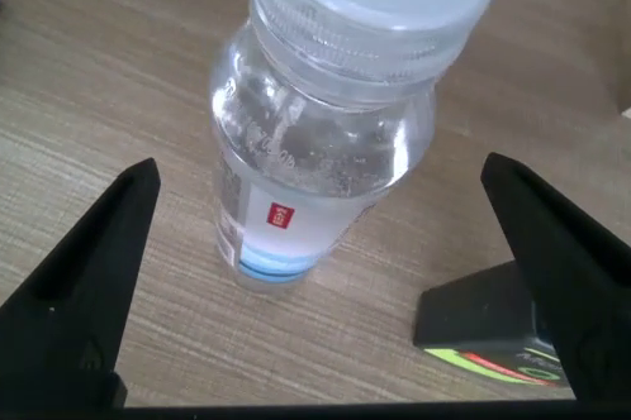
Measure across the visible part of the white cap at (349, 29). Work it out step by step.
Real span ≈ 3.7 cm
Opposite edges: (255, 29), (470, 29)
Span in the image = 470 - 255 = 215 px
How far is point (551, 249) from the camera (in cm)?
8.8
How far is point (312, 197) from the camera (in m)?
0.098
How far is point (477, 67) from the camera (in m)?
0.329
